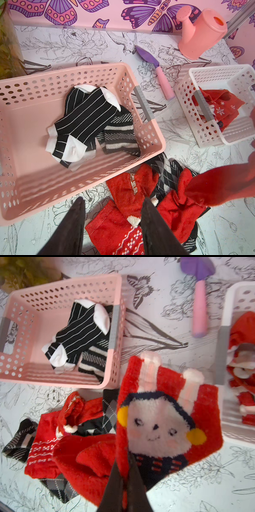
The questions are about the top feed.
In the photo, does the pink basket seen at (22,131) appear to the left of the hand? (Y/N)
Y
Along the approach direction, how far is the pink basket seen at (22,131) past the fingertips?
8.0 inches
